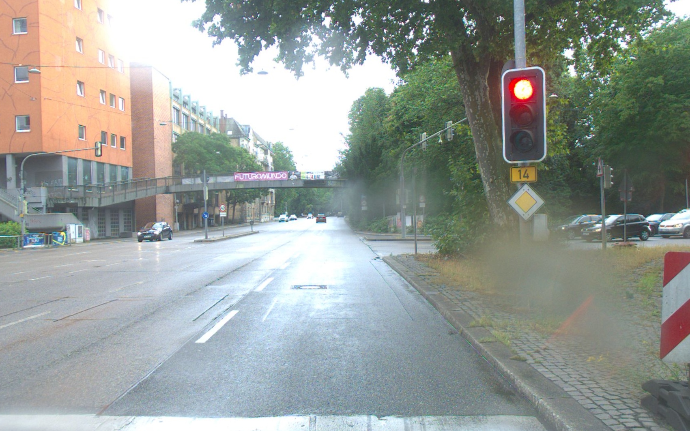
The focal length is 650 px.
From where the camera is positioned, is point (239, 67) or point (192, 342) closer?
point (192, 342)

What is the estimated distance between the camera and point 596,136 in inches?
2381

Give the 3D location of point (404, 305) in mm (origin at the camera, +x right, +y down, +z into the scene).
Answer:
(1023, 1478, 11334)

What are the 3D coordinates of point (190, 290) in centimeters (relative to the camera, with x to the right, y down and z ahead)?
(-334, 154, 1410)

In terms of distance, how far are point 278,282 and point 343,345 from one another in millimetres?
7833

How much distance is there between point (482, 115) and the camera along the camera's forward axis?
74.2 feet

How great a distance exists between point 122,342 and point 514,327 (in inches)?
192

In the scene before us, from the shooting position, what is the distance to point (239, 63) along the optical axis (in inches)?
719

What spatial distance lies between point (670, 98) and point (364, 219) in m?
28.4

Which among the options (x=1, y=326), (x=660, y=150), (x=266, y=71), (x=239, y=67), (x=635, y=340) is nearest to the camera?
(x=635, y=340)

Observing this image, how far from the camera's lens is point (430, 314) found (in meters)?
10.3

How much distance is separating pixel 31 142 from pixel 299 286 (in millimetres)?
48183

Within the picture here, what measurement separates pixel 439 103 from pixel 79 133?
1311 inches

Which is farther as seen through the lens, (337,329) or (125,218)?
(125,218)

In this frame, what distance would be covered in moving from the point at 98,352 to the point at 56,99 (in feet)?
183

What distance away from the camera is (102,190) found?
57.8 metres

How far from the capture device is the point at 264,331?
29.5 ft

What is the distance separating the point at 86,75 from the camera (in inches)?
2460

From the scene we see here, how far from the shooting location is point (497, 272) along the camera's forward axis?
51.3 ft

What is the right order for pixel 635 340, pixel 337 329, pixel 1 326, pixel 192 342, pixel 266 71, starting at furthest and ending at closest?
pixel 266 71, pixel 1 326, pixel 337 329, pixel 192 342, pixel 635 340

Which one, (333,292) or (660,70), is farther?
(660,70)

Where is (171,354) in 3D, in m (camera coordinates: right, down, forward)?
(-1.94, 1.49, 7.30)

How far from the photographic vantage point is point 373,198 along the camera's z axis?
61946 millimetres
